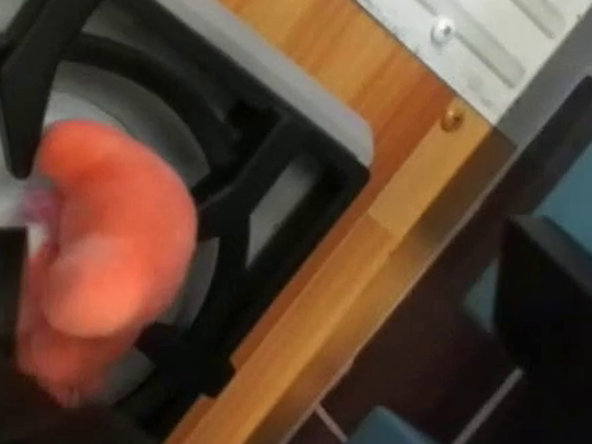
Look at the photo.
Depth-wise, which is further back, the surface at (44, 203) or the surface at (560, 2)?
Answer:
surface at (560, 2)
Along the viewing direction, how far away is the surface at (202, 388) (cm)? Number only.
Answer:
26.2
What distance is the surface at (357, 278) from the camera at (cm)? Number only.
Answer:
31.7
need distance the surface at (560, 2) to the surface at (485, 63)
(in cm) Number only.
Answer:
2.8
Find the real distance, not the image one, between the surface at (202, 388) and the surface at (336, 246). (in cm) Number only.
Answer:
6.9
distance camera the surface at (407, 266)
(in cm) Number only.
Answer:
32.4
Can you estimate how far the surface at (407, 266) is from the surface at (44, 203) (cm)? Number only.
Answer:
14.1
